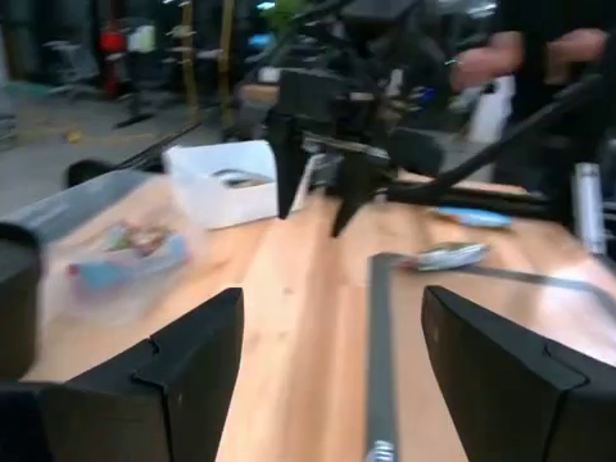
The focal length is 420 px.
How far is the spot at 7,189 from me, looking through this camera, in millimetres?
2692 millimetres, roughly.
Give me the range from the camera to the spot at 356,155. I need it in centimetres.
The spot at 356,155 sits about 35.5 centimetres away.
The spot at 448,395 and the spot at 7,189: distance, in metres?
It comes to 3.315 metres.
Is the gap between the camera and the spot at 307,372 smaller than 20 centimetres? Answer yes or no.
No.
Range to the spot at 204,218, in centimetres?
Looks like 57.7 centimetres.
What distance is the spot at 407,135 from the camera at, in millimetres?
324 millimetres.
